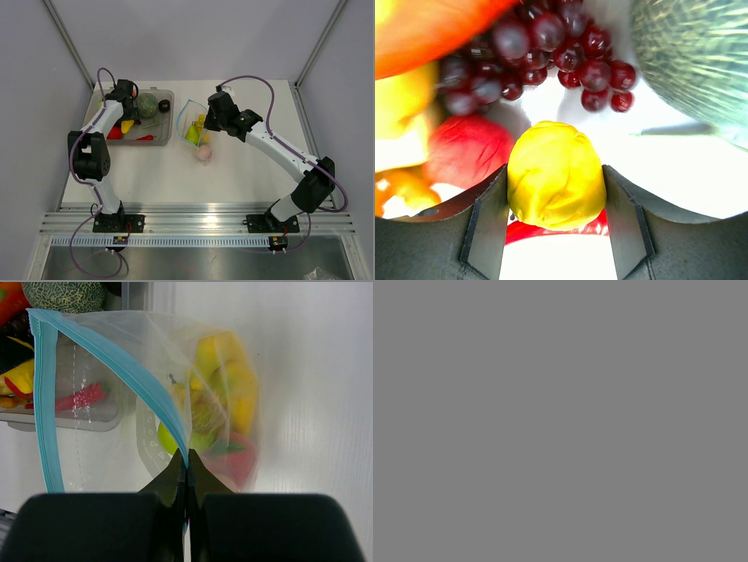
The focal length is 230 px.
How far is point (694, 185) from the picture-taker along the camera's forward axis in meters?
0.222

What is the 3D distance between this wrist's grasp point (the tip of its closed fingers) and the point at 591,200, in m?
0.035

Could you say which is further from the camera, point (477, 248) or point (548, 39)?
point (548, 39)

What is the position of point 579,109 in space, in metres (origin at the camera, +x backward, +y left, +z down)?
(-0.213, -0.016, -0.031)

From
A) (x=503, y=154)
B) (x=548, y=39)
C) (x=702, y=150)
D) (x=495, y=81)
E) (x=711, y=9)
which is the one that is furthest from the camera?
(x=702, y=150)

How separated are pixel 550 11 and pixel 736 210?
0.821 feet

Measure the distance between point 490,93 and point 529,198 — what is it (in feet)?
0.293

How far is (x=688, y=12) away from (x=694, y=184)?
0.181 metres

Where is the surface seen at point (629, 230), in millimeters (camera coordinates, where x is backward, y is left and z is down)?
(-97, -29, 38)

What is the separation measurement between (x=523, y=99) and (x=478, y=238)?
150 millimetres

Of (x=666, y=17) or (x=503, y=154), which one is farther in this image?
(x=503, y=154)

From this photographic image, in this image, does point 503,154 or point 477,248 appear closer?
point 477,248

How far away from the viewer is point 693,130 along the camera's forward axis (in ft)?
0.667

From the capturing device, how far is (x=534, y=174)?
0.385 ft

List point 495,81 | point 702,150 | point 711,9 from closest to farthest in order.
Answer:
1. point 711,9
2. point 495,81
3. point 702,150

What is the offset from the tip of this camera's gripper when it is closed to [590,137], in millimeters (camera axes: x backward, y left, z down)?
(-71, -29, -24)

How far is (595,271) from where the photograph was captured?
27.1 centimetres

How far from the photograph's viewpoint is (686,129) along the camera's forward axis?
20.5cm

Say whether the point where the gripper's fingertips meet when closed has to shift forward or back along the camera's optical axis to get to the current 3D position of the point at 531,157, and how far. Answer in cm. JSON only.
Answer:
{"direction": "back", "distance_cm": 2.8}

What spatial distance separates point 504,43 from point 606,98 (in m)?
0.080

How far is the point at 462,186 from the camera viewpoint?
185 millimetres

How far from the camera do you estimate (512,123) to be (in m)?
0.225

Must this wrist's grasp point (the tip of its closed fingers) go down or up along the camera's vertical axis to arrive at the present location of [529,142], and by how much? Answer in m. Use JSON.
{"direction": "up", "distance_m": 0.019}

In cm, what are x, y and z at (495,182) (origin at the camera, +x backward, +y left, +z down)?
(-11.1, 3.3, 2.0)

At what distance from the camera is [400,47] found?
4.01 inches

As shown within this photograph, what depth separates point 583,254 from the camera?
266mm
